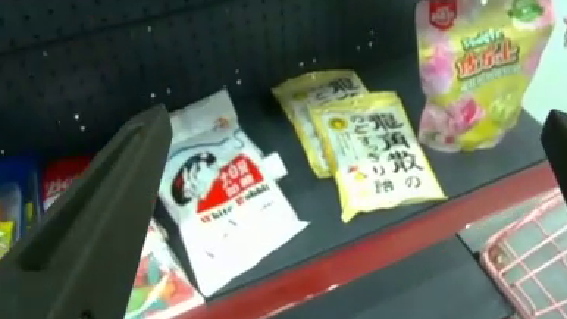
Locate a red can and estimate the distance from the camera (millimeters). I don't see a red can.
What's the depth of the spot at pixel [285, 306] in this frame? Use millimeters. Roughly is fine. Roughly 541 mm from the viewpoint.
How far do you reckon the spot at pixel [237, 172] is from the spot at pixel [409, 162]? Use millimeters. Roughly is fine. Straight line: 213 mm.
